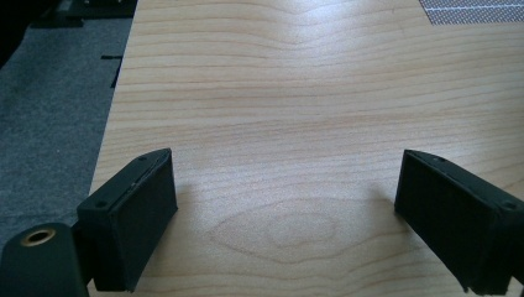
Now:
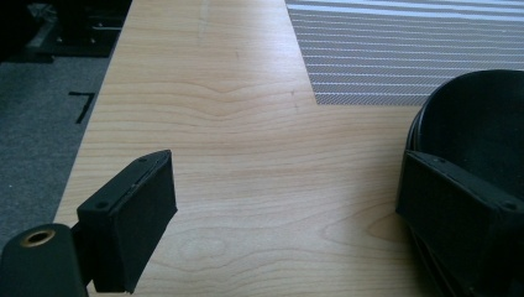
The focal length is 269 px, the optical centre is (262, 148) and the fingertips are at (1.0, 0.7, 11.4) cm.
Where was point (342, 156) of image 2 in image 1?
[484, 94]
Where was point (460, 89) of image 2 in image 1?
out of view
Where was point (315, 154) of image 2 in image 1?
[442, 92]
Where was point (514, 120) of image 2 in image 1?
out of view
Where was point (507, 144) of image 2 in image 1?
out of view
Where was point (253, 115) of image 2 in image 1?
[344, 42]
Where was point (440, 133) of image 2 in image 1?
out of view
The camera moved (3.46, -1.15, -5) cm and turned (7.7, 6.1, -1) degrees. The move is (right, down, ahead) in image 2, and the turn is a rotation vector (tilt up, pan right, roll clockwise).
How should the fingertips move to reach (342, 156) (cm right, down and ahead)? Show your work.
Match in image 1: (484, 94)
Lens distortion: small
Without the rotation = (484, 94) rotated by (-7.7, -6.1, 1) degrees = (437, 137)
Shift in x = 437 - 342 = 95 px
Pixels from centre = 437 - 262 = 175 px
Depth = (focal length * move right - pixels from centre * move ahead) / shift = (269 * 3.46 - 175 * (-5)) / 95 = (930.74 - (-875)) / 95 = 1805.74 / 95 = 19.0 cm
Right of the camera = (x - centre x) * depth / focal length = (342 - 262) * 19.0 / 269 = 5.7 cm
Down from the camera = (y - centre y) * depth / focal length = (156 - 148) * 19.0 / 269 = 0.6 cm
From the fingertips = (right, down, depth) - fingertips = (5.7, 0.6, 19.0) - (1.0, 0.7, 11.4) = (4.7, -0.1, 7.6) cm
Would the fingertips close on that exact spot? no
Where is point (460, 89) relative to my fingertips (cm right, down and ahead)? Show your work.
Match in image 1: out of view, so can't triangulate
Depth by eye ≈ 17.9 cm
Right of the camera = (x - centre x) * depth / focal length = (460 - 262) * 17.9 / 269 = 13.2 cm
Down from the camera = (y - centre y) * depth / focal length = (89 - 148) * 17.9 / 269 = -3.9 cm
From the fingertips = (right, down, depth) - fingertips = (13.2, -3.9, 17.9) - (1.0, 0.7, 11.4) = (12.2, -4.6, 6.5) cm
Would the fingertips close on that exact spot? no
